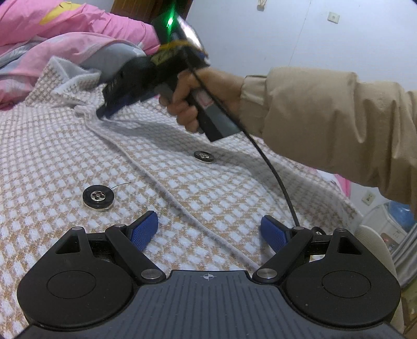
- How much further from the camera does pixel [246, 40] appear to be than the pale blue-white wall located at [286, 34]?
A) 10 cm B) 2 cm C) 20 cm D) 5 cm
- C)
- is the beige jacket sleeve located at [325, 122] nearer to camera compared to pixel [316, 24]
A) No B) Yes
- B)
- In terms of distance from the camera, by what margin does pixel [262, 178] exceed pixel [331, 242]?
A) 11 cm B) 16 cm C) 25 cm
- B)
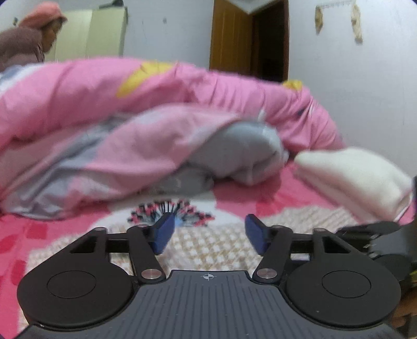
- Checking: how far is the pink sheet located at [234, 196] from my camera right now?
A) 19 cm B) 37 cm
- B)
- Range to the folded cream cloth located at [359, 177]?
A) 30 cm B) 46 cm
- A)
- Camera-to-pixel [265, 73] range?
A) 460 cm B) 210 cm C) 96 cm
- B)
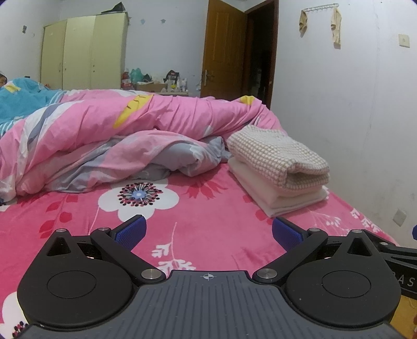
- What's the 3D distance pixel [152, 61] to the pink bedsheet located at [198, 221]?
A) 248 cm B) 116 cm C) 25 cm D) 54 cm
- A)
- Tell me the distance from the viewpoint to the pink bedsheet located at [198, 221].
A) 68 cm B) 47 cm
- B)
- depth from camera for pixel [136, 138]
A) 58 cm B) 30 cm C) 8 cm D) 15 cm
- A)
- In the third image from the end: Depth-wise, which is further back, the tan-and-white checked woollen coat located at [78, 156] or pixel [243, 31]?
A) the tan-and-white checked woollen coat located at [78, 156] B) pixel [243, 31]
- B)
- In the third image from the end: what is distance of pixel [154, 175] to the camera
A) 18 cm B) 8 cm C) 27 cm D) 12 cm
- A)
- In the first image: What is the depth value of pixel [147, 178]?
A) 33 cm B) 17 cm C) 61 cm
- B)
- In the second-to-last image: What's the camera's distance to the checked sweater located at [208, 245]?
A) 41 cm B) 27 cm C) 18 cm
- C)
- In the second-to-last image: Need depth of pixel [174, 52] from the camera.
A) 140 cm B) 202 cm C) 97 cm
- B)
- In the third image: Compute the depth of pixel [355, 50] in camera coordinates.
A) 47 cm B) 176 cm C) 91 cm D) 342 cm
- C)
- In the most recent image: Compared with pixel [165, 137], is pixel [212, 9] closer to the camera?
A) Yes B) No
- B)
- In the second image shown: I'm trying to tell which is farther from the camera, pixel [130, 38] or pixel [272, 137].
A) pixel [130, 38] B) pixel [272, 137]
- A)
